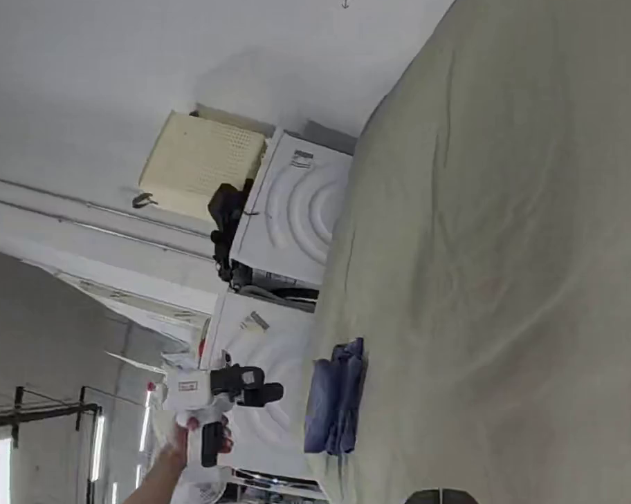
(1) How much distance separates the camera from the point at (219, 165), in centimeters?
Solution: 161.6 centimeters, roughly.
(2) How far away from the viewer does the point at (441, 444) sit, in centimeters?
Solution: Maybe 25.8 centimeters.
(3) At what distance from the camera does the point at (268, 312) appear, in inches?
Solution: Around 52.0 inches.
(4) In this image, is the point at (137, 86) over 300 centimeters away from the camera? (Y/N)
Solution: N
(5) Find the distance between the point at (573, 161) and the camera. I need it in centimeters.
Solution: Around 20.2 centimeters.
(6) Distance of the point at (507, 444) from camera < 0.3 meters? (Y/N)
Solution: Y
